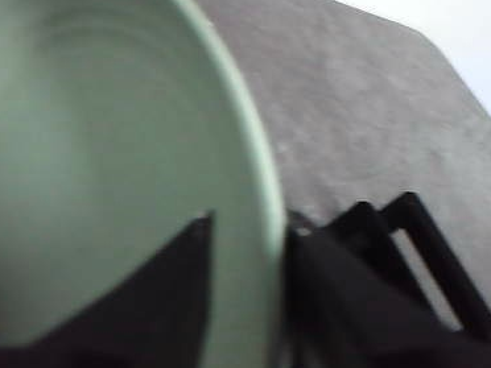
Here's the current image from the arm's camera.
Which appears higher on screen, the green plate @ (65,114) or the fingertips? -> The green plate @ (65,114)
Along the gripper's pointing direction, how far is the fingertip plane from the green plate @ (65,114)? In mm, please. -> 78mm
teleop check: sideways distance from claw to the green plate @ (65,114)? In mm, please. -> Left 63mm
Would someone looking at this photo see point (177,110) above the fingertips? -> Yes
